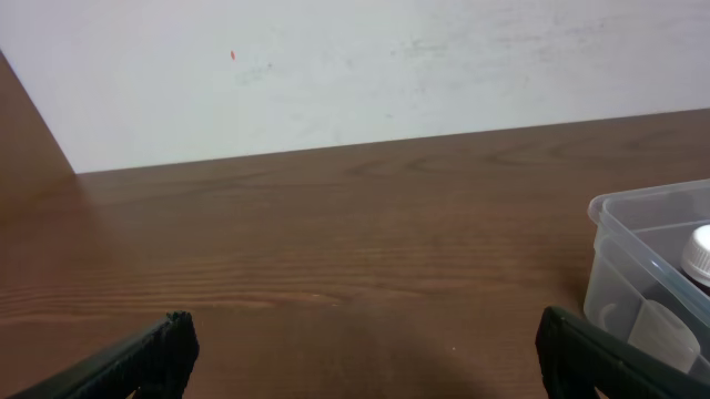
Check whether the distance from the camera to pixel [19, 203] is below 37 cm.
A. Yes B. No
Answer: B
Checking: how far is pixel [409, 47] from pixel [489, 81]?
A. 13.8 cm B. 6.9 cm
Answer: A
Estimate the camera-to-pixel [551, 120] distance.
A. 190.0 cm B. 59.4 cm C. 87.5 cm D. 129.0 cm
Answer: B
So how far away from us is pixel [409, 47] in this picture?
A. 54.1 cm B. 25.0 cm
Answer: A
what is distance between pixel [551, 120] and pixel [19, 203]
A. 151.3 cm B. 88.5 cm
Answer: B
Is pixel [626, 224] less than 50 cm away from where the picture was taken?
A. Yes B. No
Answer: A
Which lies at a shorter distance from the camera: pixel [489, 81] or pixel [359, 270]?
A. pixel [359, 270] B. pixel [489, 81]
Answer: A
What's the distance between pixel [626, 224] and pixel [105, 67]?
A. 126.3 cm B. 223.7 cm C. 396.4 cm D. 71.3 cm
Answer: D
